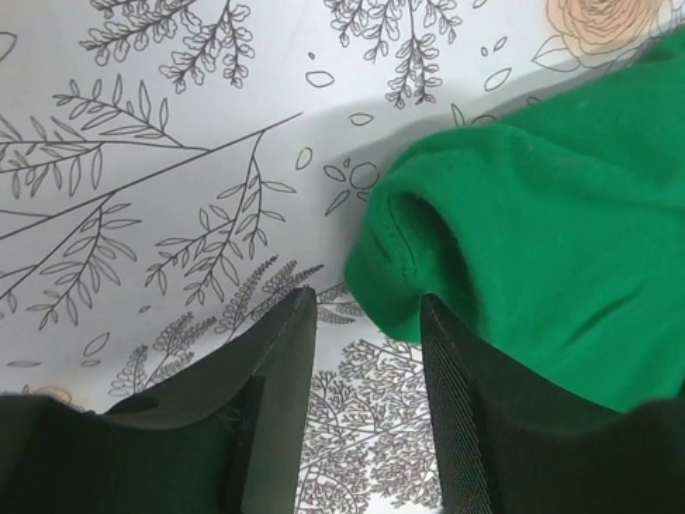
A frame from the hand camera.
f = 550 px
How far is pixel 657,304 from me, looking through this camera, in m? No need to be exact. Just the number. 0.19
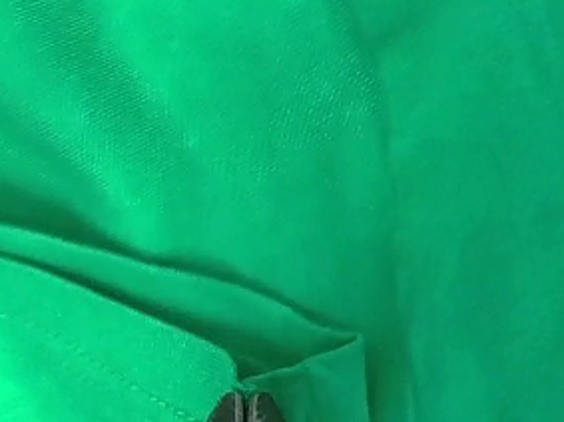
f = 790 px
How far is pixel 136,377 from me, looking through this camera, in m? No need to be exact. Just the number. 0.17
